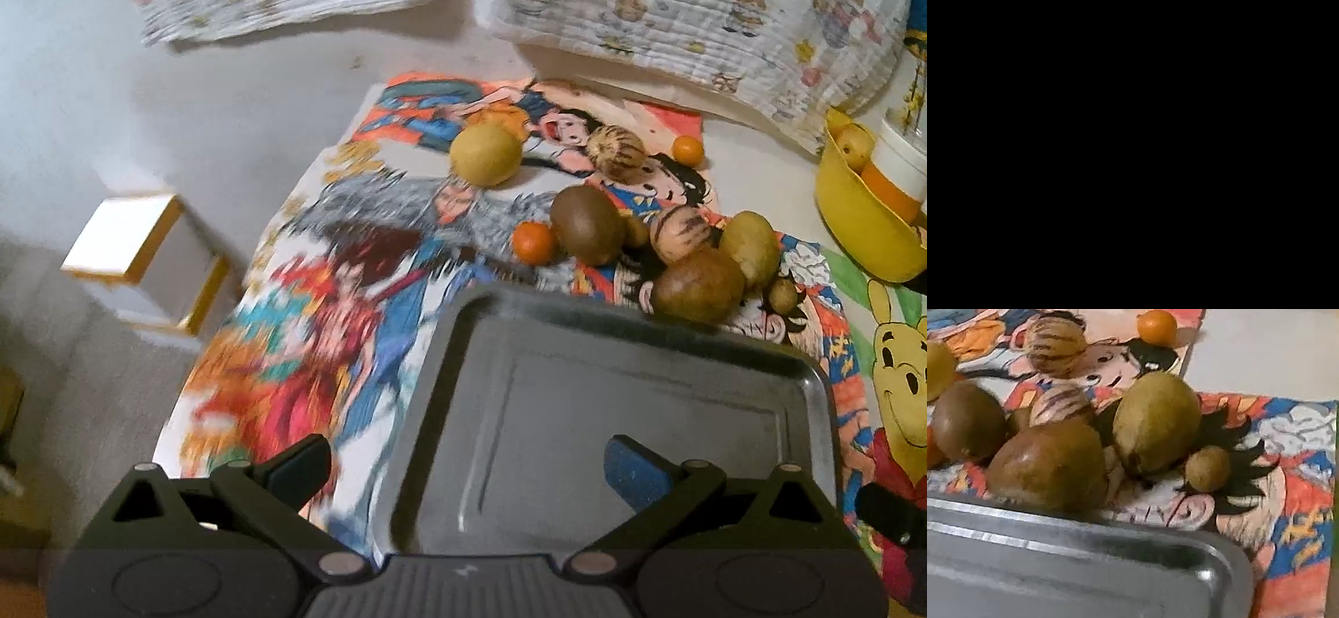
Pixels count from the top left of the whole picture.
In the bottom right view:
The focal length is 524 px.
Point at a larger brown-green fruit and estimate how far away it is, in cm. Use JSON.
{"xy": [1155, 422], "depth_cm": 31.0}
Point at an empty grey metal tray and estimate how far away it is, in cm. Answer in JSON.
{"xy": [1001, 588], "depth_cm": 30.0}
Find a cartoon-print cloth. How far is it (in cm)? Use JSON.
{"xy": [1294, 483], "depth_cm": 31.1}
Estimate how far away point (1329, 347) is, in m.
0.40
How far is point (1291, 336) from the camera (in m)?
0.42
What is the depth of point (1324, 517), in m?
0.28
